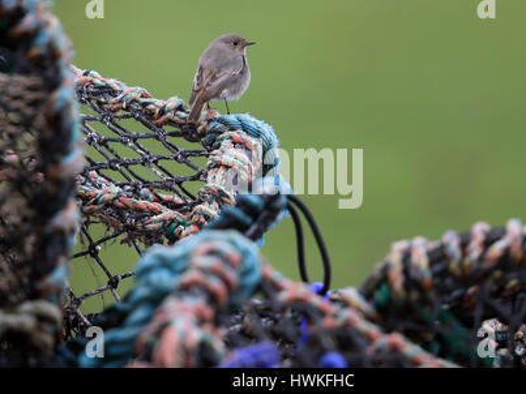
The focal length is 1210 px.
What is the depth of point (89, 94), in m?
1.036
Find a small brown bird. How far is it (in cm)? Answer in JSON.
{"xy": [221, 73], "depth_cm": 154.1}
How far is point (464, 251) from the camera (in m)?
0.776
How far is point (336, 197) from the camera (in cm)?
210.5
